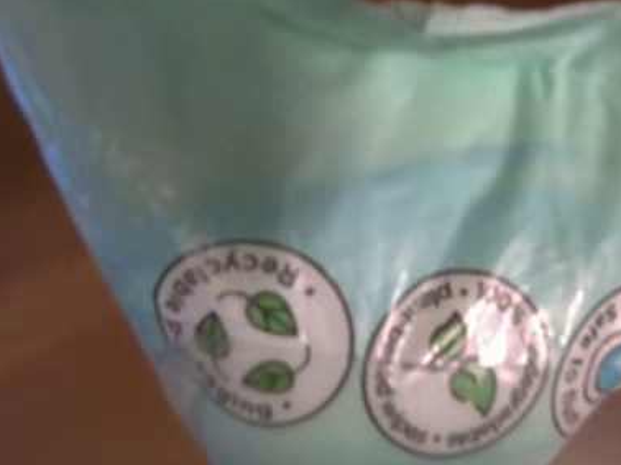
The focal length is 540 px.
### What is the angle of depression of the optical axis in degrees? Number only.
81

